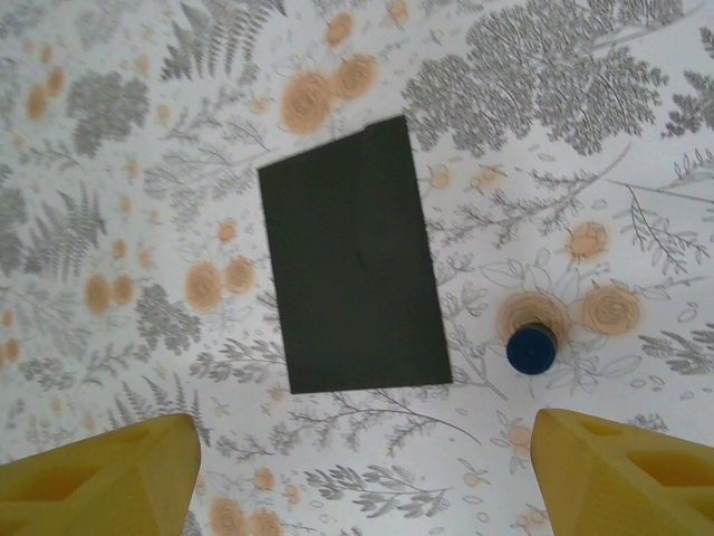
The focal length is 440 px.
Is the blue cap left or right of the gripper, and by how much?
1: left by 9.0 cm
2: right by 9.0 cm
2

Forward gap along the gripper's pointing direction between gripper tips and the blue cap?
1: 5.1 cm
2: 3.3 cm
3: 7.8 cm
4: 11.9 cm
4

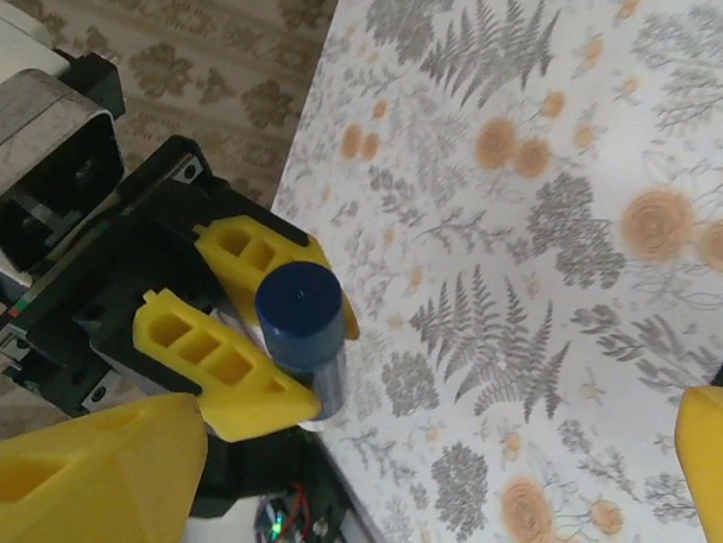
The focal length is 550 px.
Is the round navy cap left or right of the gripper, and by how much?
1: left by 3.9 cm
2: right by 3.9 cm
1

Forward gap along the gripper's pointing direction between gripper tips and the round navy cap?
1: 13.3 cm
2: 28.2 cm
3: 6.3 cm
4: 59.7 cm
3

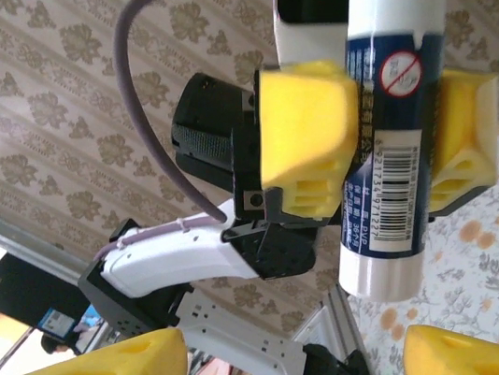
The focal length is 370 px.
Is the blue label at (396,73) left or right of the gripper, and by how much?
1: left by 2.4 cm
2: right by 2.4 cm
2

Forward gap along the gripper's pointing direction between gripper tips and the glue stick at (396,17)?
2.5 cm

